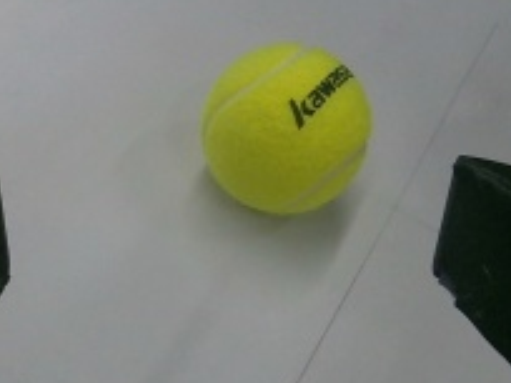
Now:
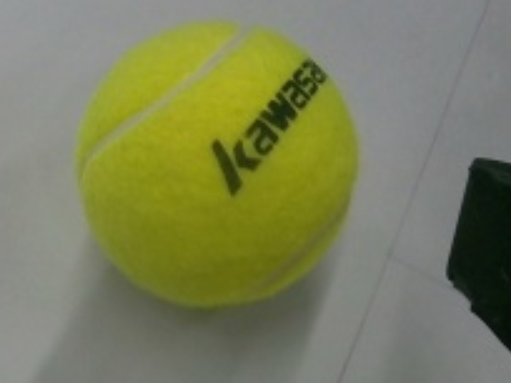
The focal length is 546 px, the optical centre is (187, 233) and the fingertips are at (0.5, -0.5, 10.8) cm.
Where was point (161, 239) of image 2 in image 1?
[256, 154]
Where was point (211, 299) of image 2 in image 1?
[280, 198]
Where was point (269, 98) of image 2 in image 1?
[321, 80]
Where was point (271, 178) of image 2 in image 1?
[320, 121]
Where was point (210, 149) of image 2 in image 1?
[288, 103]
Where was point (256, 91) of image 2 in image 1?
[314, 75]
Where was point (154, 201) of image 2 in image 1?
[255, 131]
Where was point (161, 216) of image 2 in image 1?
[258, 140]
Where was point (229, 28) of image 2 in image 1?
[298, 45]
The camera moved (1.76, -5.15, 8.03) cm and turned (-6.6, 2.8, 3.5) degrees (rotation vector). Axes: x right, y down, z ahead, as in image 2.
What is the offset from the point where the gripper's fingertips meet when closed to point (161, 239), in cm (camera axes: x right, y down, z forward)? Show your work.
Same point in image 1: (256, 154)
Lens distortion: small
Corrected for the turn = (256, 154) rotated by (6.6, -2.8, -3.5) degrees = (223, 86)
Parallax in y = 86 - 239 = -153 px
Pixels from centre = 86 - 233 = -147 px
Depth = (focal length × move down - pixels from centre × move ahead) / parallax = (546 × (-5.15) - (-147) × 8.03) / (-153) = (-2811.9 - (-1180.41)) / (-153) = -1631.49 / (-153) = 10.7 cm
Right of the camera = (x - centre x) × depth / focal length = (161 - 187) × 10.7 / 546 = -0.5 cm
Down from the camera = (y - centre y) × depth / focal length = (239 - 233) × 10.7 / 546 = 0.1 cm
Offset = (right, down, depth) - fingertips = (-0.5, 0.1, 10.7) - (0.5, -0.5, 10.8) = (-1.0, 0.6, -0.1) cm
Would the fingertips close on that exact spot? yes
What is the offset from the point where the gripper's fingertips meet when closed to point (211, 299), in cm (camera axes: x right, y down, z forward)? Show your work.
Same point in image 1: (280, 198)
Lens distortion: small
Corrected for the turn = (280, 198) rotated by (6.6, -2.8, -3.5) degrees = (250, 130)
Parallax in y = 130 - 299 = -169 px
Pixels from centre = 130 - 233 = -103 px
Depth = (focal length × move down - pixels from centre × move ahead) / parallax = (546 × (-5.15) - (-103) × 8.03) / (-169) = (-2811.9 - (-827.09)) / (-169) = -1984.81 / (-169) = 11.7 cm
Right of the camera = (x - centre x) × depth / focal length = (211 - 187) × 11.7 / 546 = 0.5 cm
Down from the camera = (y - centre y) × depth / focal length = (299 - 233) × 11.7 / 546 = 1.4 cm
Offset = (right, down, depth) - fingertips = (0.5, 1.4, 11.7) - (0.5, -0.5, 10.8) = (0.0, 1.9, 0.9) cm
Would the fingertips close on that exact spot? no
